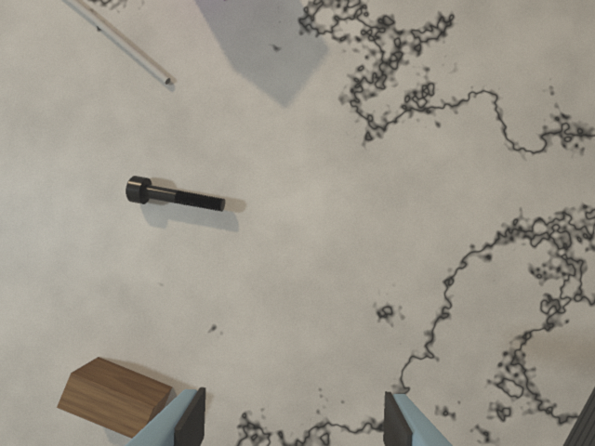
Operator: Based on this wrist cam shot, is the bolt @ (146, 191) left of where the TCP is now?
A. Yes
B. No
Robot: A
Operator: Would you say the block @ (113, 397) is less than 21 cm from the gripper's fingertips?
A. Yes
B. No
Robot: A
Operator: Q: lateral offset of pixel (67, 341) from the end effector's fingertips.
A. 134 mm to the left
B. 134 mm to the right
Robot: A
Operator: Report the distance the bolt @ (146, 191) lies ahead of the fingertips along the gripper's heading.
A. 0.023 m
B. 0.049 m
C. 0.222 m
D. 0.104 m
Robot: D
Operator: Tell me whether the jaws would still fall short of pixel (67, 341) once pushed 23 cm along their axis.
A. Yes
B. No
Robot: B
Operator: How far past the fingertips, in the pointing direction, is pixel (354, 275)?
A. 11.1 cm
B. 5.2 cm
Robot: A
